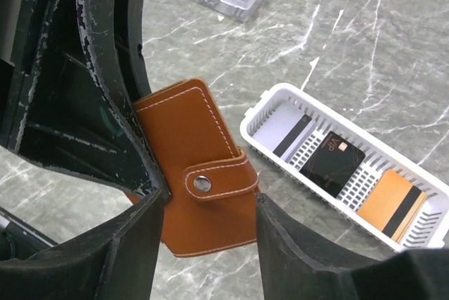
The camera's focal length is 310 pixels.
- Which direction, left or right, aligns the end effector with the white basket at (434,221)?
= right
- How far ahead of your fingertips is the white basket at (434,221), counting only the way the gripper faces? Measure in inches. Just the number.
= 4.0
